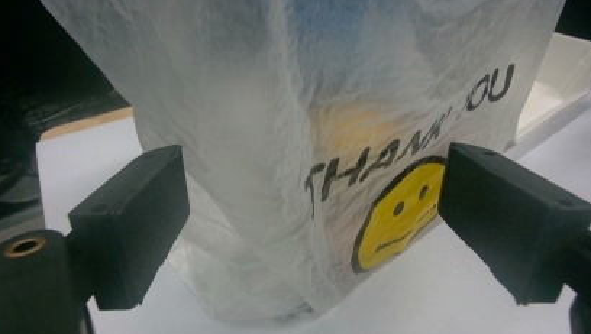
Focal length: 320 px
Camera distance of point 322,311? 0.235 metres.
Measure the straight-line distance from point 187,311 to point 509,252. 0.232 metres.
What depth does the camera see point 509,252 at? 0.076 metres.
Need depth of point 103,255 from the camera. 0.066 metres.
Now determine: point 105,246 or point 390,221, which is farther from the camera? Point 390,221.
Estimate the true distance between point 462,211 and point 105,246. 0.094 metres.
